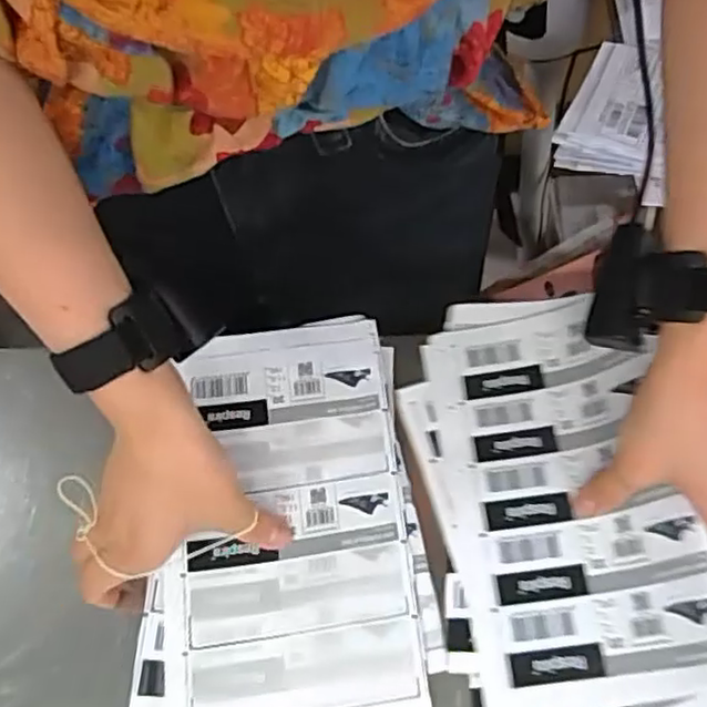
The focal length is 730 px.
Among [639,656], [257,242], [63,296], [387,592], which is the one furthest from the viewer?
[257,242]

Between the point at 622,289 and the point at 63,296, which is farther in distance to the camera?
the point at 622,289

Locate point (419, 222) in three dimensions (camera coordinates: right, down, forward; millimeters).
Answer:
(44, -87, 482)

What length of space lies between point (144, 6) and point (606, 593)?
0.37 meters

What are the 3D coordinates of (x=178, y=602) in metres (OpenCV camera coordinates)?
(-0.100, 0.144, 0.434)

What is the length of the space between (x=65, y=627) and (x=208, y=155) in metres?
0.29

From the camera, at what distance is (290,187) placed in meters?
0.43

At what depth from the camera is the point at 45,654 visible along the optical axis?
1.472ft

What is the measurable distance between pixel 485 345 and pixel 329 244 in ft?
0.41

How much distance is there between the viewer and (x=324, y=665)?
0.42m

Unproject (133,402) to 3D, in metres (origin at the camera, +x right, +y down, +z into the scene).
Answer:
(-0.107, 0.024, 0.370)

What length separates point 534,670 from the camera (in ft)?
1.33

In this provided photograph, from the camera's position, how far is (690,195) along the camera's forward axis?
1.145ft

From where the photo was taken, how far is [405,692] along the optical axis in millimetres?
402

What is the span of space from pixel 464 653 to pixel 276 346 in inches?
8.95

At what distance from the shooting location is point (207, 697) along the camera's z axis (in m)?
0.42

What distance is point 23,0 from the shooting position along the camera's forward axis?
276 mm

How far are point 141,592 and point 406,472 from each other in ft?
0.57

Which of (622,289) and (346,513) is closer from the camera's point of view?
(622,289)

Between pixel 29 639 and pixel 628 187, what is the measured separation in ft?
3.23

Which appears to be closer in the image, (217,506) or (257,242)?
(217,506)

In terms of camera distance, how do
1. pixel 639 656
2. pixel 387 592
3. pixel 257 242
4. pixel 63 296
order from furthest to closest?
1. pixel 257 242
2. pixel 387 592
3. pixel 639 656
4. pixel 63 296

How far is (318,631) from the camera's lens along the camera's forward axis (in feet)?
1.40
